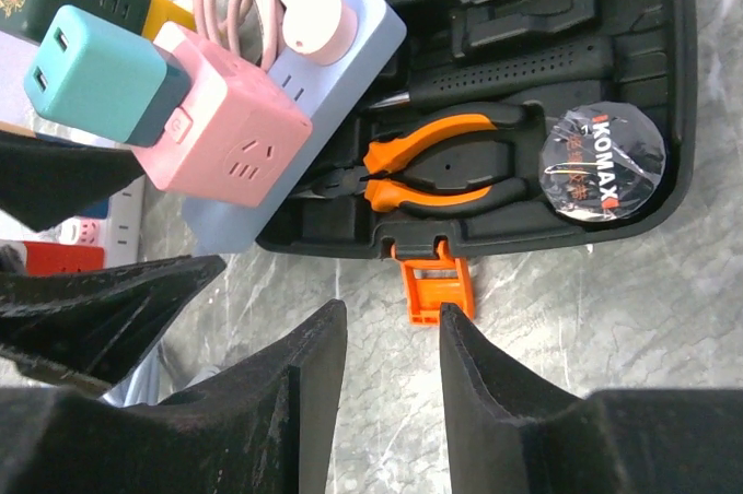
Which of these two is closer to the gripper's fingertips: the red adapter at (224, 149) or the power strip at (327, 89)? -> The red adapter.
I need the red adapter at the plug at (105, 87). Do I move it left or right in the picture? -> Left.
